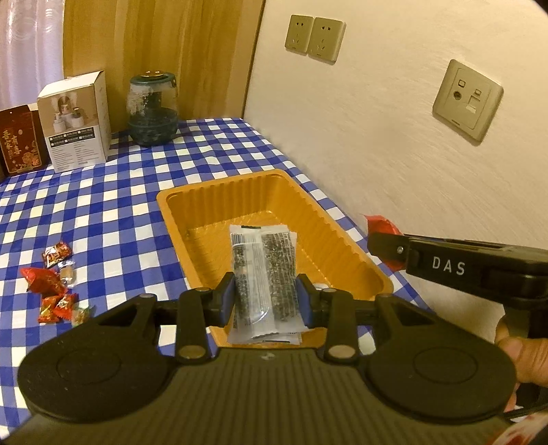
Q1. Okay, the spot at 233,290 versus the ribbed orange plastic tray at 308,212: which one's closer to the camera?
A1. spot at 233,290

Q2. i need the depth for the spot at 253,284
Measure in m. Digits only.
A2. 0.145

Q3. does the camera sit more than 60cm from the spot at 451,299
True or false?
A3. false

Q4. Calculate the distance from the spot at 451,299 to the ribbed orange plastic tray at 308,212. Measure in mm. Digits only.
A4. 272

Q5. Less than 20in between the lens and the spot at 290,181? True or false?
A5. true

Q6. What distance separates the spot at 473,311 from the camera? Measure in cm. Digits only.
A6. 26.7

